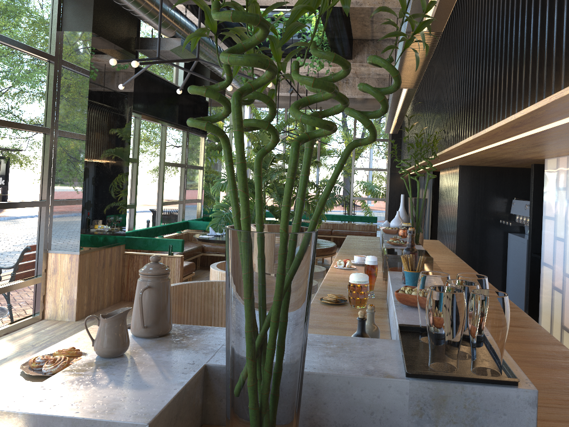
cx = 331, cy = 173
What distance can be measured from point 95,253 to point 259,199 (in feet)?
17.9

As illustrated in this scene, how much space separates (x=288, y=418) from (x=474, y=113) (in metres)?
2.95

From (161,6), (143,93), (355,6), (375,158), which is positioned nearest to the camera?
(161,6)

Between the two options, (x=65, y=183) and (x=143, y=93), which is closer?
(x=65, y=183)

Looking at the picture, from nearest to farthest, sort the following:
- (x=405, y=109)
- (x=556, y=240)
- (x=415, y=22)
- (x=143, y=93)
(x=415, y=22)
(x=405, y=109)
(x=556, y=240)
(x=143, y=93)

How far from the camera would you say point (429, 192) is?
10.1 m

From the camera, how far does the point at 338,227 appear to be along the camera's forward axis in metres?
13.4

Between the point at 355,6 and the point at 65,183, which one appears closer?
the point at 65,183

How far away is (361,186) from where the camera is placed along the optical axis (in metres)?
13.5

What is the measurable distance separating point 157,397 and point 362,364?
0.52m

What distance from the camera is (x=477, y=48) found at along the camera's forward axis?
3585mm

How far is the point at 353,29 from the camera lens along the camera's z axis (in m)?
8.79

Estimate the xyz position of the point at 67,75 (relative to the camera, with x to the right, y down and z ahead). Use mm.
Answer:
(-3008, -1117, 5617)

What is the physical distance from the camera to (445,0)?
1.67 meters

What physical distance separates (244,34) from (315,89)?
280 mm

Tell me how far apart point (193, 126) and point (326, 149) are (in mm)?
12555

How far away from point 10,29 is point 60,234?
223 cm

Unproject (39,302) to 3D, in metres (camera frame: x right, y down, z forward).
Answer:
(-3.26, 1.43, 5.51)

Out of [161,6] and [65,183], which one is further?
[65,183]

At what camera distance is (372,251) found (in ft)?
15.5

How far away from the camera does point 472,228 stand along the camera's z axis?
7.04 metres

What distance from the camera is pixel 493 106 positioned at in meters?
2.97

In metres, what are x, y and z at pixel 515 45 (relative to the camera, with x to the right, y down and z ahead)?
(0.96, -0.67, 2.57)
